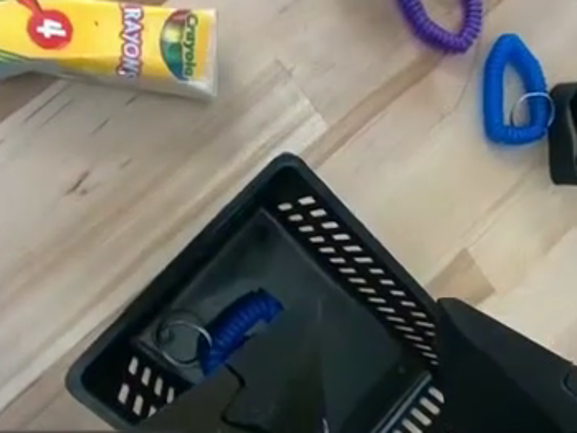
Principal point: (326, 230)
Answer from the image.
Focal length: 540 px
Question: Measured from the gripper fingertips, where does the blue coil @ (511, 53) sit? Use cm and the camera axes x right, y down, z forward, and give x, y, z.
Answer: (8.8, -11.2, 17.2)

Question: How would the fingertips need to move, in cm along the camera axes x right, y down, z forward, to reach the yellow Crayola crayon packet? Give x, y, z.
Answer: (-8.2, -9.1, 9.8)

